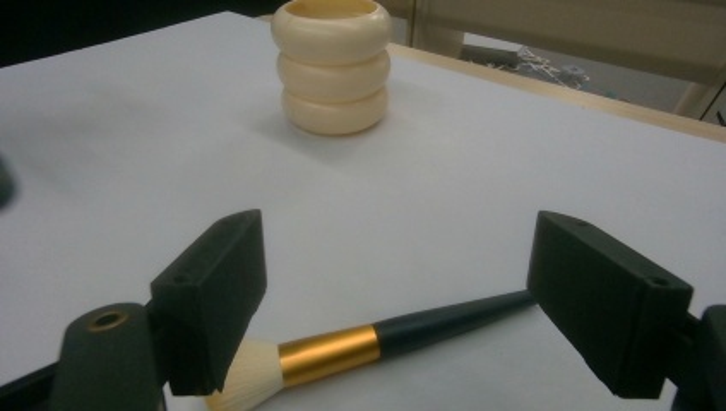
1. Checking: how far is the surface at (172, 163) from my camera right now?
About 313 millimetres.
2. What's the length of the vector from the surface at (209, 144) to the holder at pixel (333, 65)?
About 132 millimetres.
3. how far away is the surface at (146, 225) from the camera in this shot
About 258 millimetres.
